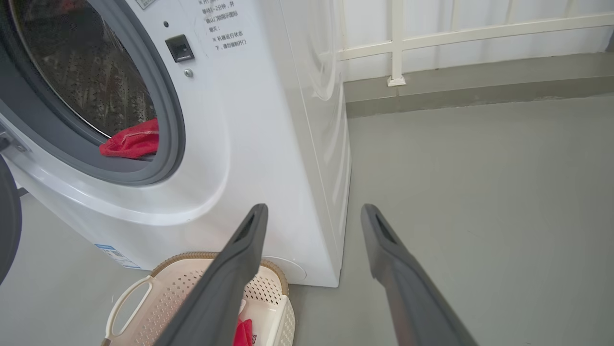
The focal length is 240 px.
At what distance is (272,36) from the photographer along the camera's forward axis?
19.9cm

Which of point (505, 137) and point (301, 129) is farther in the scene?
point (505, 137)

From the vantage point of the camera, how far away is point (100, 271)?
2.204 feet

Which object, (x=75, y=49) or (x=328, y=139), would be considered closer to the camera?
(x=328, y=139)

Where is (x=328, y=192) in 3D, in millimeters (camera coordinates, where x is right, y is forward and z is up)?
(35, 388, -33)

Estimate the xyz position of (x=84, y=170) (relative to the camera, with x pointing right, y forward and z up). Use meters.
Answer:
(-0.382, 0.392, 0.005)

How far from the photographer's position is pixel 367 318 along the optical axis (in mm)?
421

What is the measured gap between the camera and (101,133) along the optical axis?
0.438m

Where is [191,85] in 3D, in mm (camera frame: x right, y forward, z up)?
(-123, 249, 93)

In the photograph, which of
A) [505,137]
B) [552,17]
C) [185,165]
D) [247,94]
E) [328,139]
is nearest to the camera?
[247,94]

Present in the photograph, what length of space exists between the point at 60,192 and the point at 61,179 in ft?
0.082

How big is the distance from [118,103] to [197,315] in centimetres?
65.9

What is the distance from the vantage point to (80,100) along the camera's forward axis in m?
0.438

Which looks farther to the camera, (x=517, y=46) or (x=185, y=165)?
(x=517, y=46)

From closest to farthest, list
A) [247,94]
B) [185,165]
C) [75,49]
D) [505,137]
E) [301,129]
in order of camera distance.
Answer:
[247,94] < [301,129] < [185,165] < [75,49] < [505,137]

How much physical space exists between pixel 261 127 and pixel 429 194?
0.521 m

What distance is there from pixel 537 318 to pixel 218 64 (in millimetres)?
575

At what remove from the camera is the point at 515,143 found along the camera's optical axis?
2.189ft

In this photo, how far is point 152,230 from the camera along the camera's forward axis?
17.27 inches

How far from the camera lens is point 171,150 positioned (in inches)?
12.38

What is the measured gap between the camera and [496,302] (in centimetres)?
39.0

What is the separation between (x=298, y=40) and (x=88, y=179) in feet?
1.445

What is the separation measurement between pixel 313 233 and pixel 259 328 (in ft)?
0.808
